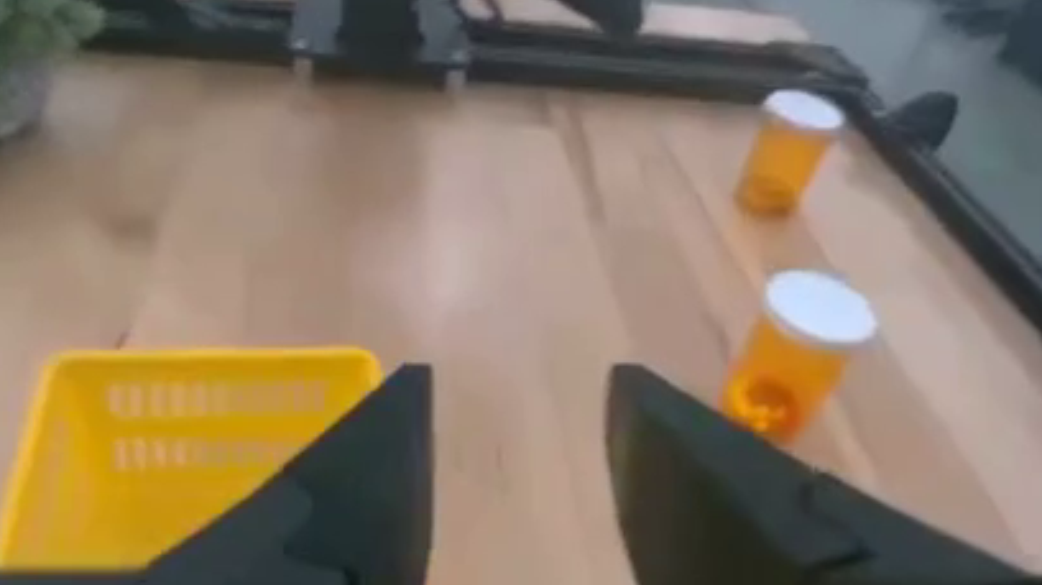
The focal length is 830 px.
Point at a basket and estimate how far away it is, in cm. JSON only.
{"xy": [159, 433], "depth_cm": 29.4}
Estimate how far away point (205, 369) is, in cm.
28.6
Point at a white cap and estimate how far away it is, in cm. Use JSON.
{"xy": [818, 307], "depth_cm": 33.9}
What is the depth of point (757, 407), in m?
0.366
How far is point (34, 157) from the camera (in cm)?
45.5
